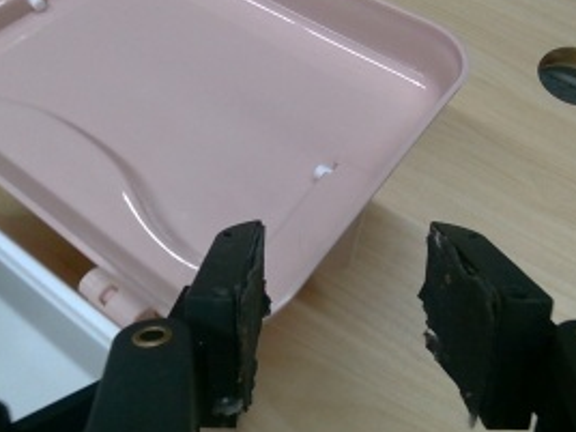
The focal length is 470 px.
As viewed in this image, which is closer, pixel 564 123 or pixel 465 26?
pixel 564 123

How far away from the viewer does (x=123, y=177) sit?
0.184 m

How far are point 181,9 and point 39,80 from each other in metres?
0.073

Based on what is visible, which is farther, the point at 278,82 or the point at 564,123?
the point at 564,123

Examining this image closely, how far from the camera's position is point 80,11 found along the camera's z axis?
232 mm

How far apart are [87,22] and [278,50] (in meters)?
0.094

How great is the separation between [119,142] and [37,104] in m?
0.043

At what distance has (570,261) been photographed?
24.6 centimetres

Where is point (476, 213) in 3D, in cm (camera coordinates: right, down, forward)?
(10.7, -0.1, 26.2)

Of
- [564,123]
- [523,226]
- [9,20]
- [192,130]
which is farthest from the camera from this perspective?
[564,123]

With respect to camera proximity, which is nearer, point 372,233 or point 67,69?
point 67,69

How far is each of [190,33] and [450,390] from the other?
0.696 feet

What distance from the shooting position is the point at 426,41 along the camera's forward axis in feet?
0.630

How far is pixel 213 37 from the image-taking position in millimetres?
220

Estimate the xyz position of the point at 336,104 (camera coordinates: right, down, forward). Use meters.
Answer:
(0.021, -0.047, 0.197)

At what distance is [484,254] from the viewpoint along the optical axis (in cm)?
8.4

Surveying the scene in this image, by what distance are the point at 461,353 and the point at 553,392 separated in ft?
0.059

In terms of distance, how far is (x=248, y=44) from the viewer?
217 mm

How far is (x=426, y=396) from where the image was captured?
22.3 cm

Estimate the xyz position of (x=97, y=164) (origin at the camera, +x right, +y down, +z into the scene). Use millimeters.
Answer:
(-74, -20, 186)

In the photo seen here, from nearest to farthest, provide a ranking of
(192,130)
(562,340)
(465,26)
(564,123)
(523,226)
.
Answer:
1. (562,340)
2. (192,130)
3. (523,226)
4. (564,123)
5. (465,26)

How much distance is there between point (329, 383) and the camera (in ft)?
0.754

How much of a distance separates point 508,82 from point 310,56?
160 mm
